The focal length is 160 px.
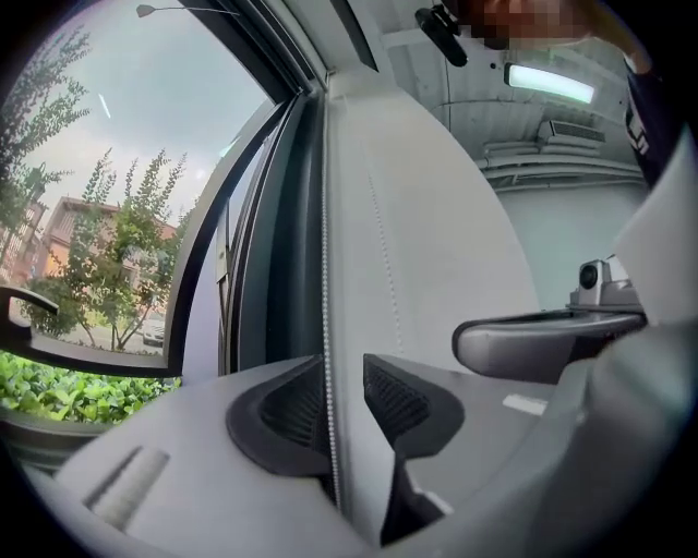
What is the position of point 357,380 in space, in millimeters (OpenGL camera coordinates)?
(13, -109, -153)

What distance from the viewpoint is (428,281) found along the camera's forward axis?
153 millimetres

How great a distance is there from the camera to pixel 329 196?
24.1 cm

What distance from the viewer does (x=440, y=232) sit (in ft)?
0.52

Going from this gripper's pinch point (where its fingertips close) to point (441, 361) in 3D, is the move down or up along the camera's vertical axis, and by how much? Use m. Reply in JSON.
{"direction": "down", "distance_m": 0.025}

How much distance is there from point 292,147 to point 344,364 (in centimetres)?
36.3

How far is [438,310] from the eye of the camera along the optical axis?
5.58 inches

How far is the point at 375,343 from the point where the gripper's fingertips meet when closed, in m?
0.06

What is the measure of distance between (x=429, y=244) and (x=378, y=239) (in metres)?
0.06

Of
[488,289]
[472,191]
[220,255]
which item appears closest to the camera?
[488,289]

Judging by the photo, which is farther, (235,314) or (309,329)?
(309,329)

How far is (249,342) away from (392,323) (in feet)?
0.45

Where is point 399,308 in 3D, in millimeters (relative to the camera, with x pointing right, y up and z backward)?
(55, -33, -158)

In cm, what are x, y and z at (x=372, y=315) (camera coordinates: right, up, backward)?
(2.9, -4.1, -16.7)

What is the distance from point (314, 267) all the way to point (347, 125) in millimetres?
338

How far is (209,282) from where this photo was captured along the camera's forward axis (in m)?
0.23

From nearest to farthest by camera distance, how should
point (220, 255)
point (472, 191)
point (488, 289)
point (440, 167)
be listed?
point (488, 289) → point (472, 191) → point (440, 167) → point (220, 255)

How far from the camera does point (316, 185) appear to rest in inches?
9.56

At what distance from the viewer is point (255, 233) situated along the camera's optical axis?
0.545ft

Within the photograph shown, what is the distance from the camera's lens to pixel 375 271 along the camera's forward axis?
0.586 feet

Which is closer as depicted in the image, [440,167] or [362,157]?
[440,167]

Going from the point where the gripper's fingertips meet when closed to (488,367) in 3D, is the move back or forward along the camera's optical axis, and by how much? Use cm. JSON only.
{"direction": "back", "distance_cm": 5.2}

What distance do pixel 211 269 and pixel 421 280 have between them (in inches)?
12.54

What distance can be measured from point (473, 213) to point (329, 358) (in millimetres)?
227

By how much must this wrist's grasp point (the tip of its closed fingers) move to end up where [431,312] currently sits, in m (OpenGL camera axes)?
(0.075, 0.019, -0.034)

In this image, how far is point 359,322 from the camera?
0.560ft
